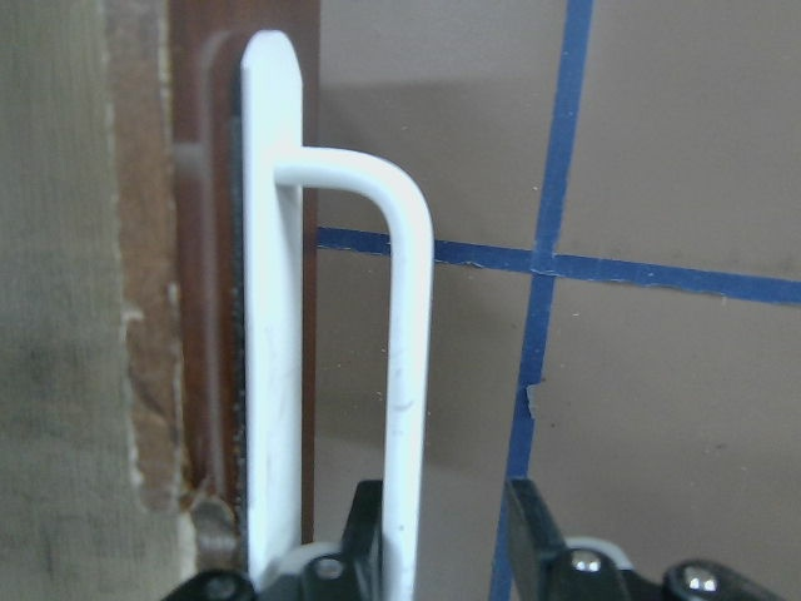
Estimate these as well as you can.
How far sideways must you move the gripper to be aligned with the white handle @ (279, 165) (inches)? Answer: 1.5 left
